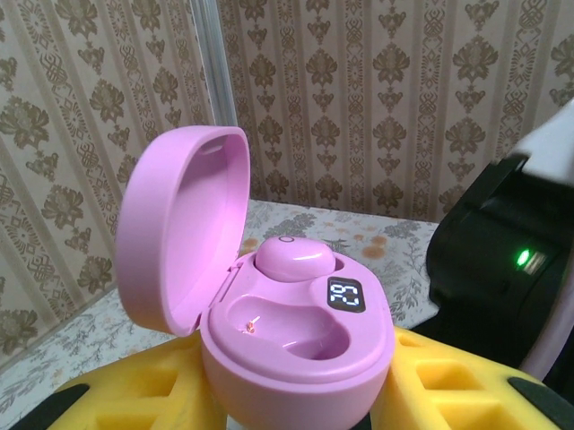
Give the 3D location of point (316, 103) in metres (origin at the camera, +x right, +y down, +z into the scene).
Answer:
(0.056, -0.242, 0.754)

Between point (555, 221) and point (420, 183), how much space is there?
619 mm

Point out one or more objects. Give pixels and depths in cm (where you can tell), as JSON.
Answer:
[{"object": "pink charging case", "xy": [296, 357]}, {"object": "lit display", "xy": [346, 294], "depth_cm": 8.0}]

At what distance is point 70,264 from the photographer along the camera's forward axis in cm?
58.1

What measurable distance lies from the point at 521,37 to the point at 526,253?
575 millimetres

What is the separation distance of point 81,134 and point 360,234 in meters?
0.525

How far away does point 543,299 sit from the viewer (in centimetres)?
13.0

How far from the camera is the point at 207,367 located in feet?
0.211

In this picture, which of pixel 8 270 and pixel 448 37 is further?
pixel 448 37

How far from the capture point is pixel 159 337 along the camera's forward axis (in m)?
0.500

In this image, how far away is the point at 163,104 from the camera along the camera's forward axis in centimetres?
71.3

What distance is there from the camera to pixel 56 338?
521 millimetres

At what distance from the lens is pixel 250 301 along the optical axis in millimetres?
76

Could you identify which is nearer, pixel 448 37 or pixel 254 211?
pixel 448 37

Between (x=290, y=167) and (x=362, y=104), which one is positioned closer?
(x=362, y=104)

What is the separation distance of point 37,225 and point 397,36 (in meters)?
0.679

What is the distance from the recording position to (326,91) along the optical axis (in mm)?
732

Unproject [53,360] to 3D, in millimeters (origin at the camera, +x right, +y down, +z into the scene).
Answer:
(-331, 203, 483)
